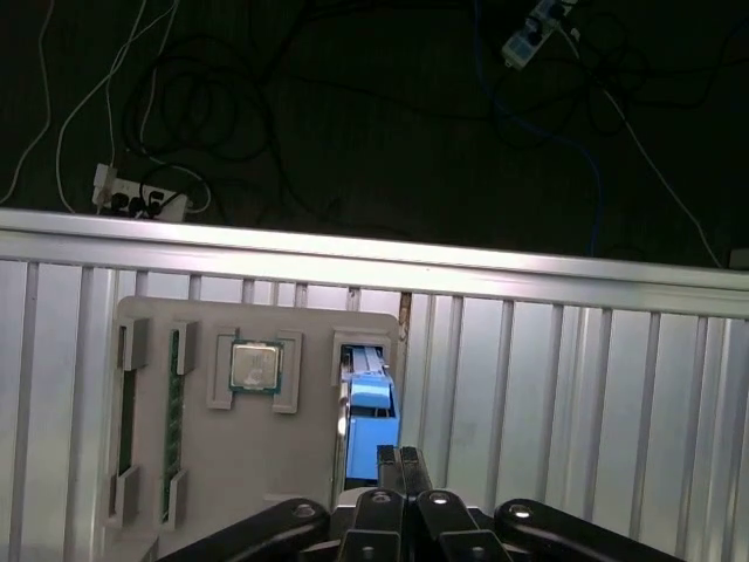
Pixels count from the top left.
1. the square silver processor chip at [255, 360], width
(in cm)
3.4 cm
